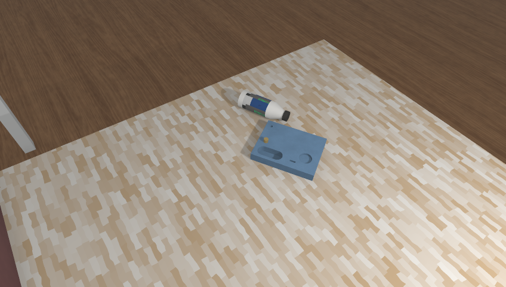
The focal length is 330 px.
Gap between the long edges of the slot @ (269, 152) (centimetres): 3.0
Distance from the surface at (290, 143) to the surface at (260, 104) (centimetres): 15.0
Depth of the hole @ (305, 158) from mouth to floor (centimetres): 0.7
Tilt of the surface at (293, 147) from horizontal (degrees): 0
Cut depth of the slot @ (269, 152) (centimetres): 2.0
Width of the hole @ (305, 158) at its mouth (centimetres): 3.4
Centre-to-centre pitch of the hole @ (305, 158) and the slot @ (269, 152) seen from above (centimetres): 9.3
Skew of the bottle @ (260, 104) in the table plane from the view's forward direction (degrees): 64
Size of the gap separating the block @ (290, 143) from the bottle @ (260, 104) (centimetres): 1.3
